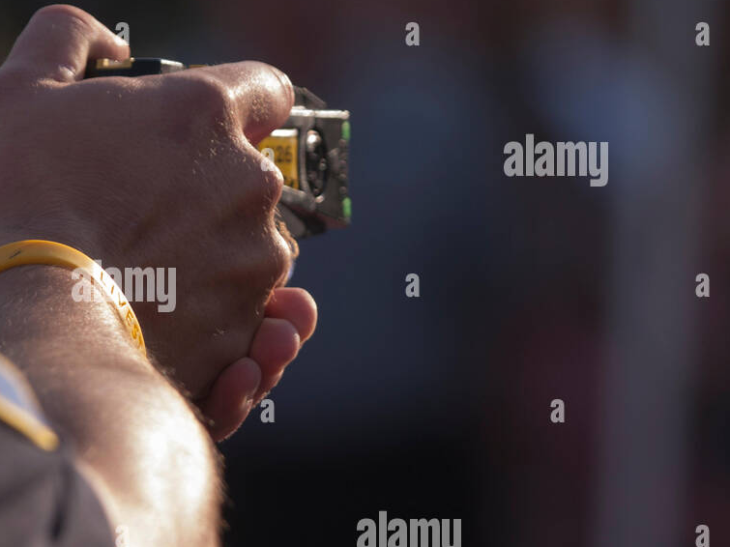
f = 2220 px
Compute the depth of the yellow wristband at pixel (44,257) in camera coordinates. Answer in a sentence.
Looking through the camera, the yellow wristband at pixel (44,257) is about 0.79 metres away.
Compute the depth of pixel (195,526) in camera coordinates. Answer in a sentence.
Looking through the camera, pixel (195,526) is about 0.70 metres away.
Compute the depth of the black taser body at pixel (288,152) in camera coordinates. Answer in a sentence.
Looking through the camera, the black taser body at pixel (288,152) is about 0.93 metres away.
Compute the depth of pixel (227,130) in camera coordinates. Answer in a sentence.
Looking through the camera, pixel (227,130) is about 0.86 metres away.
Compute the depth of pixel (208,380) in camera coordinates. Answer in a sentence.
Looking through the camera, pixel (208,380) is about 0.88 metres away.
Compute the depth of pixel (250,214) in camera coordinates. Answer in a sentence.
Looking through the camera, pixel (250,214) is about 0.88 metres away.
